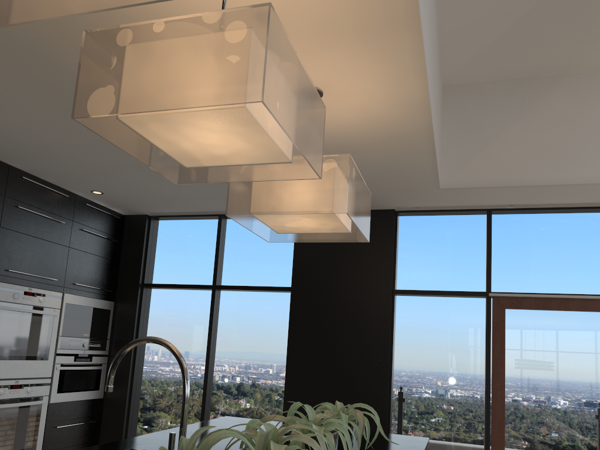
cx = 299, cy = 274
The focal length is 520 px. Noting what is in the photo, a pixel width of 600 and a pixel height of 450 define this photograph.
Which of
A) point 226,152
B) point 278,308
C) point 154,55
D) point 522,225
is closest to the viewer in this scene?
point 154,55

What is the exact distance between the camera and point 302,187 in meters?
2.18

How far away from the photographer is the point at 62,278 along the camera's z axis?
4.42m

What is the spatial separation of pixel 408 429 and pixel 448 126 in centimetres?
240

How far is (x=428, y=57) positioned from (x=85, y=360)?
12.7 feet

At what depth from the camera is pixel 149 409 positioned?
4915mm

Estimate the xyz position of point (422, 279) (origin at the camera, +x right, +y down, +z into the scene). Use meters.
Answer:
(1.03, 0.04, 4.37)

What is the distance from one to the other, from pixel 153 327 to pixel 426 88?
358 centimetres

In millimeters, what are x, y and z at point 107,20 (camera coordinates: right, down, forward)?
(-772, -1020, 2073)

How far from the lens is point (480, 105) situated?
12.6 ft

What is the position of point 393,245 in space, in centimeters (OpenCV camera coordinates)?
(79, -25, 438)

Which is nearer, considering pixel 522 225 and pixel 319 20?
pixel 319 20

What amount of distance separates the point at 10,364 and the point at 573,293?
4347mm

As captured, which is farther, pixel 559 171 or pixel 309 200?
pixel 559 171

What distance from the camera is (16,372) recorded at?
3972 millimetres

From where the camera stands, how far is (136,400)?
497 cm

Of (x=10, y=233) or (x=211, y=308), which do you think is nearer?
(x=10, y=233)

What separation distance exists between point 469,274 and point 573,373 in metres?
1.06

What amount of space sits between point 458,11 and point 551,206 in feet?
5.78

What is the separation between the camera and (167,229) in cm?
518

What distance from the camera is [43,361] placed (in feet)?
13.9

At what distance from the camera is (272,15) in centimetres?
126

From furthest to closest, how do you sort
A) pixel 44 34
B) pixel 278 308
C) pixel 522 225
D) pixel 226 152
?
pixel 278 308, pixel 522 225, pixel 44 34, pixel 226 152
